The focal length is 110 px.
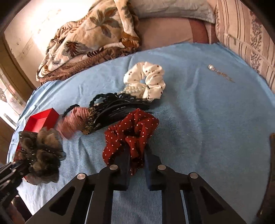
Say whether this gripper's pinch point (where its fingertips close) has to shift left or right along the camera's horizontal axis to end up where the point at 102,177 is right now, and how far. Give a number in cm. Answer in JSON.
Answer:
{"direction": "left", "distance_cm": 2.5}

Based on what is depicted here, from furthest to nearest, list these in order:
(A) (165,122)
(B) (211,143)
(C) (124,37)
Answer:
(C) (124,37) → (A) (165,122) → (B) (211,143)

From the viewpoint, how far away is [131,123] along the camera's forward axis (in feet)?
0.444

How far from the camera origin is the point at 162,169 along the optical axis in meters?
0.076

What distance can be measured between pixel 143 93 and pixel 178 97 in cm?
6.8

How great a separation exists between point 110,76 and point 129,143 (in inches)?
10.03

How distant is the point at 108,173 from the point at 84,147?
138 millimetres

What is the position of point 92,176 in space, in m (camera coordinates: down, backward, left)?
(0.044, -0.068, 0.034)

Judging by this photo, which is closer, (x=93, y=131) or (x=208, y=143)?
(x=208, y=143)

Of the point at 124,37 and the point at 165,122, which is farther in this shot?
the point at 124,37

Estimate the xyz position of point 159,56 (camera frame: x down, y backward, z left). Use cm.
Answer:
(-20.9, -30.5, -8.1)

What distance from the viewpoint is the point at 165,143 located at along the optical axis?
5.77 inches

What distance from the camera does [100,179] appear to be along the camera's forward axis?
62mm

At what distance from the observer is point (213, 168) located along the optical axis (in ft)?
0.335

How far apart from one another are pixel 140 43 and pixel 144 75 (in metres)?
0.312

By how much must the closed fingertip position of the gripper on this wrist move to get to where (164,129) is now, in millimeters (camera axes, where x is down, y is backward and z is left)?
(-21, -30, -44)

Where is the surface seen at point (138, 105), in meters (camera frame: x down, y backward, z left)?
(-0.022, -0.173, -0.005)

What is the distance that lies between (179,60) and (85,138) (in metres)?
0.326

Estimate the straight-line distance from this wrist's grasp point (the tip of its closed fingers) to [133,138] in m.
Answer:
0.020

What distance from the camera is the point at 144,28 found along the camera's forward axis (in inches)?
12.98

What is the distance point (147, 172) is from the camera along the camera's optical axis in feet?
0.258

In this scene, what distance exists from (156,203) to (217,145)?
4.59 inches

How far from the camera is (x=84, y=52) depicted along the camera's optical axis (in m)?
0.370

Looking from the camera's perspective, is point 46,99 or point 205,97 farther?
point 46,99

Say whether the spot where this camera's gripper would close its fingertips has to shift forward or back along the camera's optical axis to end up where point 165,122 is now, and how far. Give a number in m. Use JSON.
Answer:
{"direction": "forward", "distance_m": 0.037}

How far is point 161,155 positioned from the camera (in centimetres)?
13.8

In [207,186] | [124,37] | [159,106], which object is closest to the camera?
[207,186]
